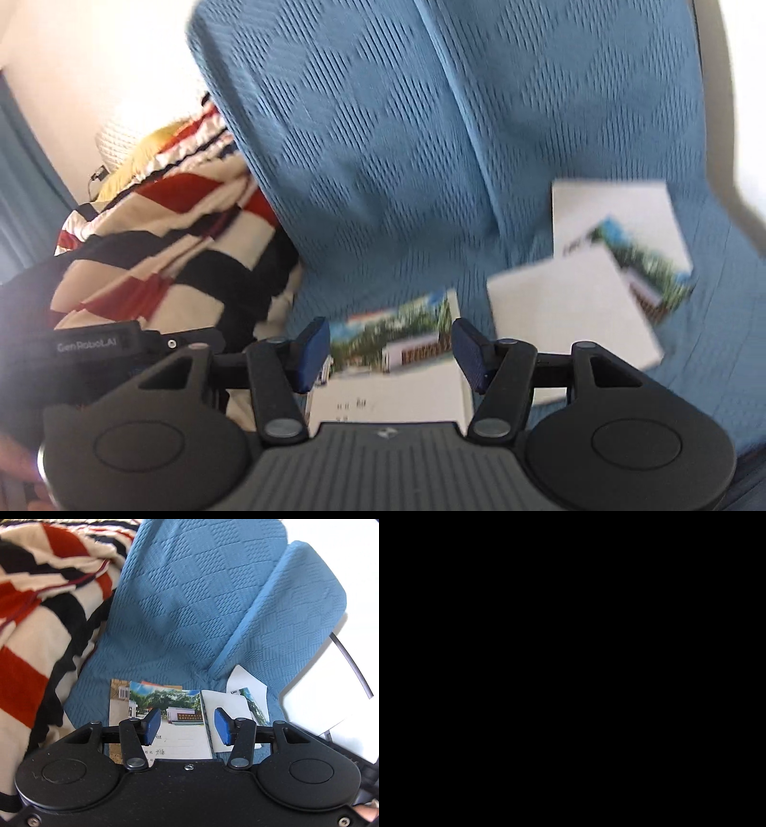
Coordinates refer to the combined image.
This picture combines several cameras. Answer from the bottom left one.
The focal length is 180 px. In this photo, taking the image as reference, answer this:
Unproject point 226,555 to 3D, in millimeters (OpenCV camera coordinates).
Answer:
(93, -283, 367)

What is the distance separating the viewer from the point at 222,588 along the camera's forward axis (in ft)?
1.397

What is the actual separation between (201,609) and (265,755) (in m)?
0.462

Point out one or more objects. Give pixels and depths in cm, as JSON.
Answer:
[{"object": "blue quilted sofa seat", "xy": [177, 625], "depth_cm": 50.0}]

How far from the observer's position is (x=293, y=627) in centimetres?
48.2

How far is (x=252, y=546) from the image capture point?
0.347 m

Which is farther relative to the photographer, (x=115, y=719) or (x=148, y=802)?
(x=115, y=719)

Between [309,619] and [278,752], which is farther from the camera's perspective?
[309,619]

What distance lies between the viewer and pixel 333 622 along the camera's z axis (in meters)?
0.464

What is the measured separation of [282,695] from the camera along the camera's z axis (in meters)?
0.775

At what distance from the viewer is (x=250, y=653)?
55.2cm

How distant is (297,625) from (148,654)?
0.473 m

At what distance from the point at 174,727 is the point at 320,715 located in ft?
1.969

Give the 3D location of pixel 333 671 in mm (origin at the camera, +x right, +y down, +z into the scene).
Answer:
(579, 7, 539)

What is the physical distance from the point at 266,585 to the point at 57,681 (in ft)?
1.733

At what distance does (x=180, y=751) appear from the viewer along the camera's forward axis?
33.0 centimetres

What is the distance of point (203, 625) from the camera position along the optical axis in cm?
49.5

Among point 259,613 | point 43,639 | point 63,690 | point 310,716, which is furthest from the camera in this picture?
point 310,716
